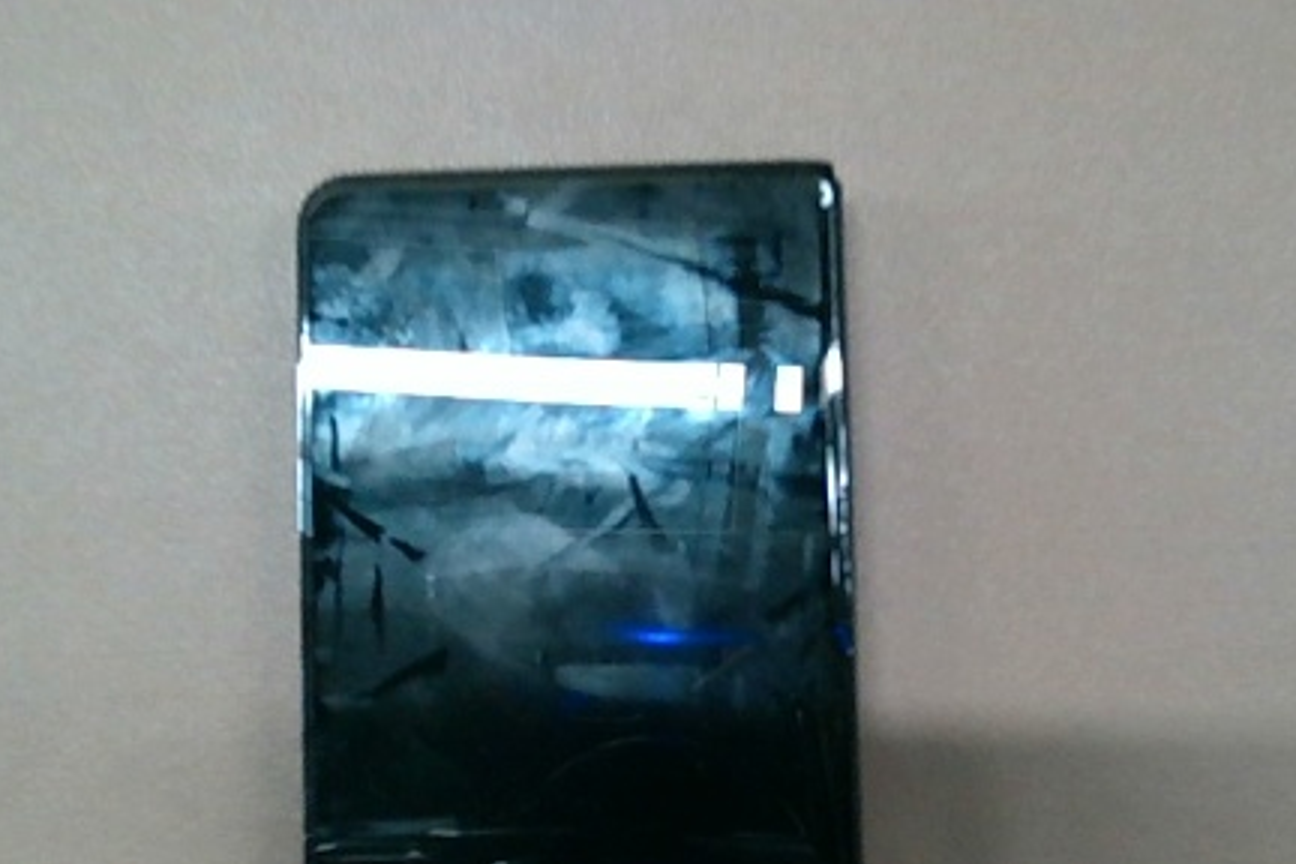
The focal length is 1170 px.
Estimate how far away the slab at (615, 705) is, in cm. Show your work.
True span ≈ 6.9 cm
Endpoints: (304, 710), (856, 702)
Span in the image = √((856 − 304)² + (710 − 702)²) = 552 px
Distance = focal length × true span / span in the image = 1170 × 6.9 / 552 = 14.6 cm
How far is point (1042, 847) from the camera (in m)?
0.16
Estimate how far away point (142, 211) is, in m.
0.16
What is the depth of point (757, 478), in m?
0.15
